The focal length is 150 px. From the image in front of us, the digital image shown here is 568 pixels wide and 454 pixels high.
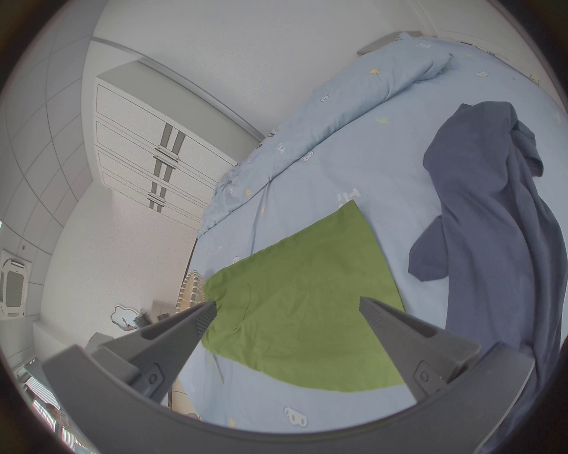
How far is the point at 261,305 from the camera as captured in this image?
28.4 centimetres

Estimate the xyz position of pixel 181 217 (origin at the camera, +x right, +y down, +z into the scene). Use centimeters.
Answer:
(-143.8, -13.1, 191.1)

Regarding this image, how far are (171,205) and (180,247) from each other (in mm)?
1432

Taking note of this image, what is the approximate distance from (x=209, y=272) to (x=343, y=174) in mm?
671

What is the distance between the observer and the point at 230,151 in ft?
3.69

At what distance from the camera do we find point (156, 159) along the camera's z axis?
108.1 cm

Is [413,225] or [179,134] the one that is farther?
[179,134]

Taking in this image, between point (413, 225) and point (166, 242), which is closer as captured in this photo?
point (413, 225)

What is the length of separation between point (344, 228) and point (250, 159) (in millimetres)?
733

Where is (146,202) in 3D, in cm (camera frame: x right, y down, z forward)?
(-187.4, -33.3, 164.6)

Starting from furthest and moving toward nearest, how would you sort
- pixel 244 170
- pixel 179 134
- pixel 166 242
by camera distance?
pixel 166 242
pixel 179 134
pixel 244 170

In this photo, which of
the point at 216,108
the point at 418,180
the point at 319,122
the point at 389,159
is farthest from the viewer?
the point at 216,108

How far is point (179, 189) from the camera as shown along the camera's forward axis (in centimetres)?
142.4

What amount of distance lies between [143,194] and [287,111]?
1.94 m

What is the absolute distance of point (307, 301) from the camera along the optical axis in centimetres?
23.8

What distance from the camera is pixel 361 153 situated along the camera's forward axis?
298 mm

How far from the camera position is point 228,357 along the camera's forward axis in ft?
0.88

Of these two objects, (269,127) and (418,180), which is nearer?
(418,180)

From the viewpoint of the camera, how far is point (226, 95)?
106.9cm

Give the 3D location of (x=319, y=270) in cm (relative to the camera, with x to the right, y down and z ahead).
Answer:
(5.9, 7.2, 24.6)

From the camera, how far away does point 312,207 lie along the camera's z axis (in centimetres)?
34.3

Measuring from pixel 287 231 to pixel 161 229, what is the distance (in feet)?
9.44

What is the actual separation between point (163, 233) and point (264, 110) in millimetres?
2600
